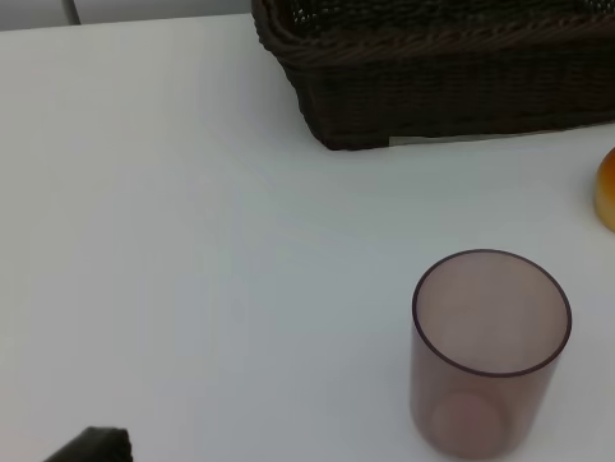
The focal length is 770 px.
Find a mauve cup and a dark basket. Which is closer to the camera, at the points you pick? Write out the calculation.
Mauve cup: pixel (491, 312), depth: about 38.2 cm
Dark basket: pixel (398, 42), depth: about 45.4 cm
Depths: 38.2 < 45.4
Closer to the camera: mauve cup
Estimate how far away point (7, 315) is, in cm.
45.0
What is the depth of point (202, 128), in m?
0.555
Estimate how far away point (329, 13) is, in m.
0.621
